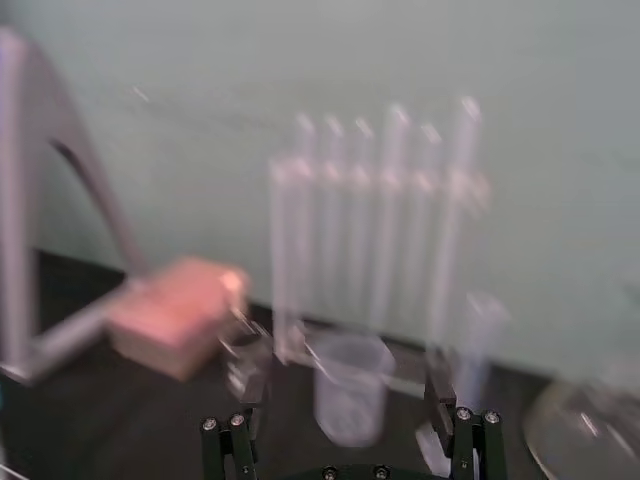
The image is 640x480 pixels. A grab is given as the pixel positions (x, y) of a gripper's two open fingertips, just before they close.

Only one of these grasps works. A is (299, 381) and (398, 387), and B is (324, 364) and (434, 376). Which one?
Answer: A

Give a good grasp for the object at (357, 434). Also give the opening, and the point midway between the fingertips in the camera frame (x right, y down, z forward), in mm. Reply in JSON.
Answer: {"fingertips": [[296, 378], [402, 389]], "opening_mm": 81, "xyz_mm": [19, 105, 299]}

